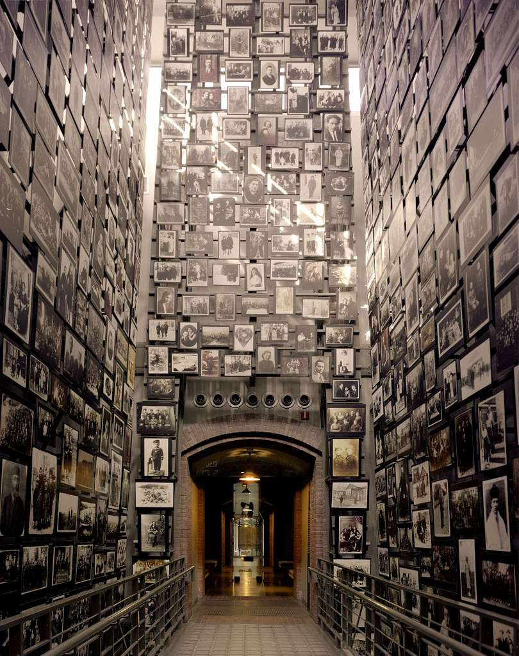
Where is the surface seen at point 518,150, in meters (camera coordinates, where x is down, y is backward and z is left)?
(-1.35, -5.40, -1.97)

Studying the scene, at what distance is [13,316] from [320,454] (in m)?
8.68

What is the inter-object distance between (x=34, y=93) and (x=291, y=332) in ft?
25.4

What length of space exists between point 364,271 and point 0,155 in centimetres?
909

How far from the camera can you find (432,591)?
7707 millimetres

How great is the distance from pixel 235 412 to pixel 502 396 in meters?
8.28

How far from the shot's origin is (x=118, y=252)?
10.9m

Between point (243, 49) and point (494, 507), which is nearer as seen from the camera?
point (494, 507)

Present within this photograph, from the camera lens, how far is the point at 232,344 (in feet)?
43.4

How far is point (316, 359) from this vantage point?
13133 millimetres

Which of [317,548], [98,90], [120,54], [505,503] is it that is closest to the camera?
[505,503]

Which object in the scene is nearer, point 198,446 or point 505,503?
point 505,503

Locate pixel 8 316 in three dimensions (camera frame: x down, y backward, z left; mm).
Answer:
(-92, -5848, 2072)

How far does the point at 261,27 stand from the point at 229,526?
20710 millimetres

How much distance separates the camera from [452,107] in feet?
23.8

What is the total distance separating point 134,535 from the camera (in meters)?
12.7

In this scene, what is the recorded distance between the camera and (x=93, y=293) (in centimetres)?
916

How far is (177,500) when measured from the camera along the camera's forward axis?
43.0 ft

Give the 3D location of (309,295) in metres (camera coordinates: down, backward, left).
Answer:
(-0.62, -13.38, -0.94)

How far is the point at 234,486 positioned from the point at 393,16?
67.2 ft

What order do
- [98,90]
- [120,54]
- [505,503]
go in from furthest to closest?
1. [120,54]
2. [98,90]
3. [505,503]

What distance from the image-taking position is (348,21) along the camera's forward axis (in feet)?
49.5

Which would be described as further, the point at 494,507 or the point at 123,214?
the point at 123,214
